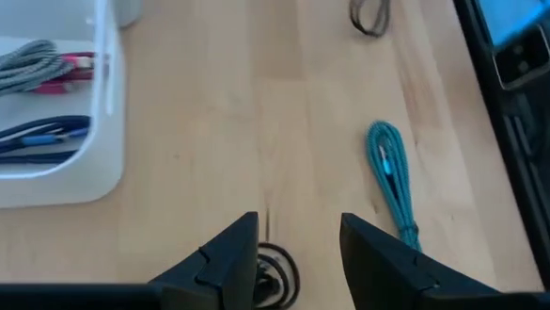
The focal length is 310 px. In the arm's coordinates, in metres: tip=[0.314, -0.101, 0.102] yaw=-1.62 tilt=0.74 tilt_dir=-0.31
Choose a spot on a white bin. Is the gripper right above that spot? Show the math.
White bin: pixel (75, 23)
Where the gripper would land: (250, 254)
Offset right in the image ≈ -0.131 m
Offset up in the image ≈ 0.151 m
Image right, in the arm's axes = (cos(yaw), sin(yaw)) = (cos(-1.62), sin(-1.62)) = (-0.049, -0.999)
Image up, in the arm's axes = (-sin(yaw), cos(yaw)) = (0.999, -0.049)
Move = offset right × image right + offset up × image up = -0.131 × (-0.049, -0.999) + 0.151 × (0.999, -0.049) = (0.157, 0.123) m
Goal = tip + move = (0.314, -0.101) + (0.157, 0.123) = (0.471, 0.022) m
Length of the move = √(0.157² + 0.123²) = 0.199 m
Lined up (within 0.02 m)? 0.199 ≥ 0.02, so no
